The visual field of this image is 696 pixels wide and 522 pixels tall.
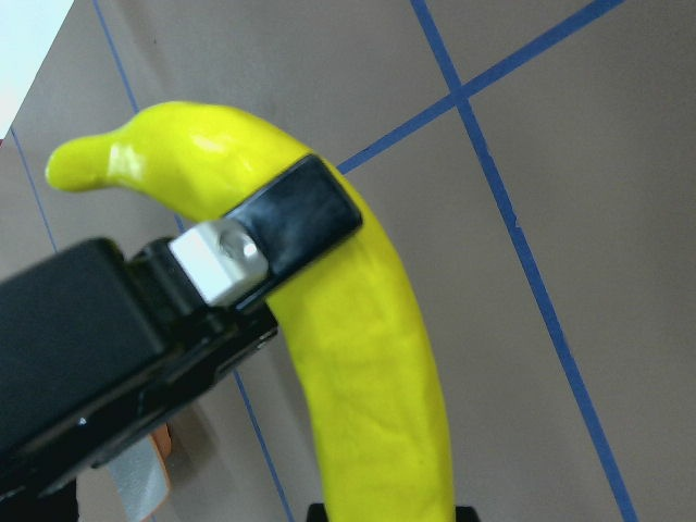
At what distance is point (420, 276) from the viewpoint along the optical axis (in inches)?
16.60

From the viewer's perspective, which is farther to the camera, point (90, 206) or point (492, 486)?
point (90, 206)

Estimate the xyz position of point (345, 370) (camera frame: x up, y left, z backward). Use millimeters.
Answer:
(-29, 1, -129)

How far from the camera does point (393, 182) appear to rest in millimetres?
419

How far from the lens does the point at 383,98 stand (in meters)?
0.407

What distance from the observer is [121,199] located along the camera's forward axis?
0.713m

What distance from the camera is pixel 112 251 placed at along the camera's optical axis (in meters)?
0.102

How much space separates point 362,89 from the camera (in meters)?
0.418

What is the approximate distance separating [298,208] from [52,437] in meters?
0.066

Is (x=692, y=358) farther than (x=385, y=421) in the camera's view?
Yes

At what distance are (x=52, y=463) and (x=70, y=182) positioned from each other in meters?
0.085

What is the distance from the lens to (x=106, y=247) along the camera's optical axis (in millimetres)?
101

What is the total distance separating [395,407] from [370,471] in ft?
0.064

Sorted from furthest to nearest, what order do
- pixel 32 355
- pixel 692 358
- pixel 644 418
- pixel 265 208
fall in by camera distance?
pixel 644 418
pixel 692 358
pixel 265 208
pixel 32 355

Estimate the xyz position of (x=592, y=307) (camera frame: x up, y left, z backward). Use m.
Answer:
(-0.032, -0.165, -0.339)

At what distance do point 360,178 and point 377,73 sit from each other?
8.8 cm

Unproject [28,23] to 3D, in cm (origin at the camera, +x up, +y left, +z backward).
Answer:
(47.9, 64.8, -101.1)

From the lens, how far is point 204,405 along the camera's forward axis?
2.251ft

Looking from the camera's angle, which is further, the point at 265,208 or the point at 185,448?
the point at 185,448

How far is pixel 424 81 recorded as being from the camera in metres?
0.381

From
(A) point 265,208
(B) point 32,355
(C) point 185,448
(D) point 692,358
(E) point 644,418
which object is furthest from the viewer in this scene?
(C) point 185,448

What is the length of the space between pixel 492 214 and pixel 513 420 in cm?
16.3

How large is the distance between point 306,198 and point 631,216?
0.272 m
